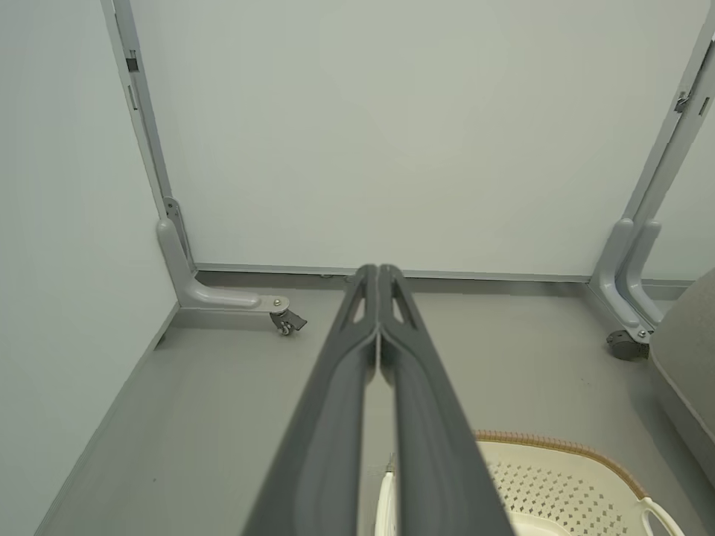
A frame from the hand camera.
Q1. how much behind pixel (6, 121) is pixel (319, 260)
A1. 483 mm

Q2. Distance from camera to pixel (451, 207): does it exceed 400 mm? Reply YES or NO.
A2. YES

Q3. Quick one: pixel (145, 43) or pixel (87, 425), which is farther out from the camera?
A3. pixel (145, 43)

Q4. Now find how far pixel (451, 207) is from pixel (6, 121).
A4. 673 mm

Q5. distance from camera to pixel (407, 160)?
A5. 693 mm

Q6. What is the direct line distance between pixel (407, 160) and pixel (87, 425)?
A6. 646 mm

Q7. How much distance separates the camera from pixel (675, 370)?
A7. 547 mm

